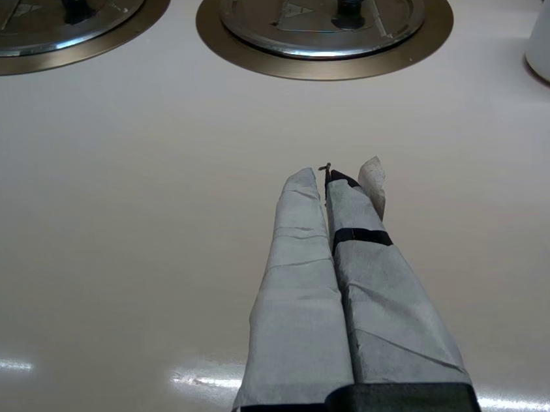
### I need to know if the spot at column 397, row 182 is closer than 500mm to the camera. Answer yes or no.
yes

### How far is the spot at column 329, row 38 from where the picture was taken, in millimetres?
Maybe 432mm.

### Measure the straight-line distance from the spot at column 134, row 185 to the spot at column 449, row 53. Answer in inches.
Around 13in, point to point.

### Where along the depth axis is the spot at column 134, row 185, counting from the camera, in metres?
Looks like 0.32m.

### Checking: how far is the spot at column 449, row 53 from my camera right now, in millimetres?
I'd estimate 420mm.

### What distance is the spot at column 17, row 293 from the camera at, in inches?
The spot at column 17, row 293 sits about 11in away.

